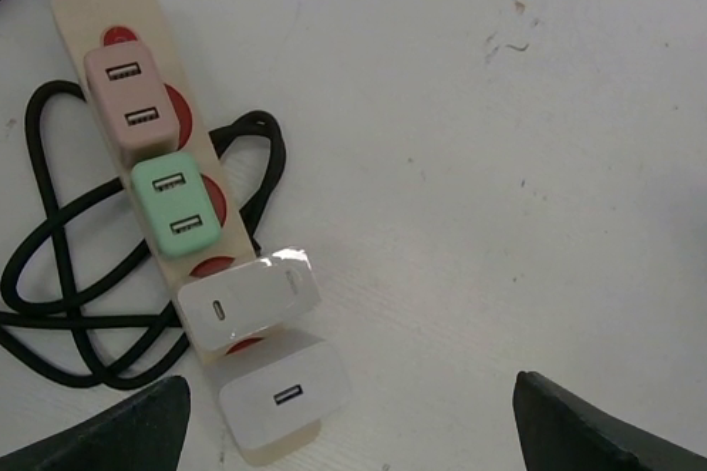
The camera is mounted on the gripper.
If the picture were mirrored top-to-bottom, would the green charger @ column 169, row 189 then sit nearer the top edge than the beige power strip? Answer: yes
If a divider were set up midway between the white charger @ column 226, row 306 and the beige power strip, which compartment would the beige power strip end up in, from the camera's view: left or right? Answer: left
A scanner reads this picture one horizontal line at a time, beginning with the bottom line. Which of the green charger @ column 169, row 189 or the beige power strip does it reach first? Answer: the green charger
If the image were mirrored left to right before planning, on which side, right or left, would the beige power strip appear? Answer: right
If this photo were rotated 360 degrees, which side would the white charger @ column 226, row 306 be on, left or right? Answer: left
